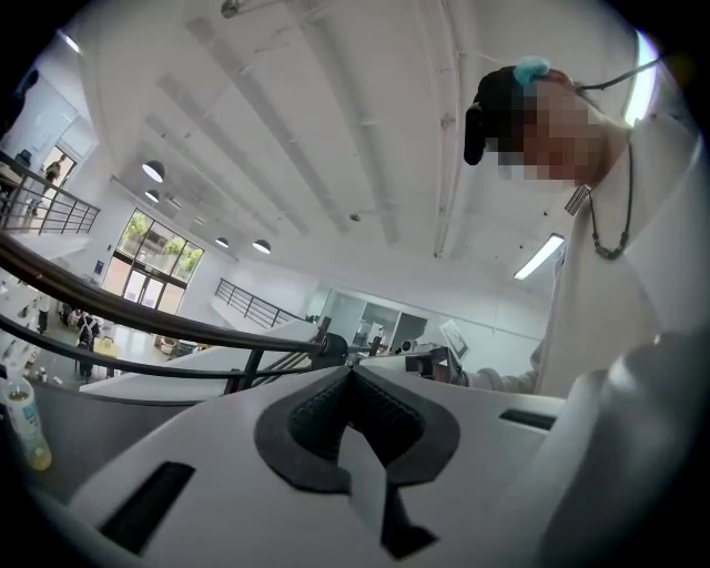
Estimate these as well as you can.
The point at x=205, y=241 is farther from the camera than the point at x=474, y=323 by 225 cm.
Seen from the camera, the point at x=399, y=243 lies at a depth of 405 cm.
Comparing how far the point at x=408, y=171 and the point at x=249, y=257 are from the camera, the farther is the point at x=249, y=257.
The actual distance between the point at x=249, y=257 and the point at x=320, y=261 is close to 341 cm.
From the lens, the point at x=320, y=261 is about 481 cm away.
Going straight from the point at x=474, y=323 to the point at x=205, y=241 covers 875 cm.
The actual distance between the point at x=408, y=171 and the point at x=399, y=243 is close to 200 cm.
